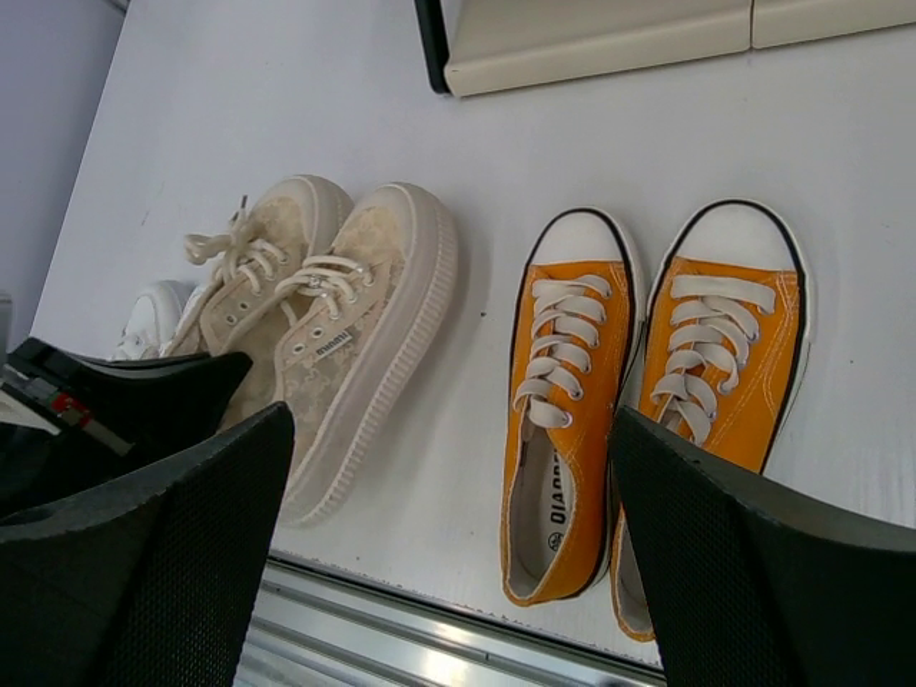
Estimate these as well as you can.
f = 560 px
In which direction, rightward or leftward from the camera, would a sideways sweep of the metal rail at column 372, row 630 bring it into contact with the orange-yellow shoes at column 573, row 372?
Rightward.
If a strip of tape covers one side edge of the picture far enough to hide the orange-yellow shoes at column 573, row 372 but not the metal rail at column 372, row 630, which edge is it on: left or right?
Right.
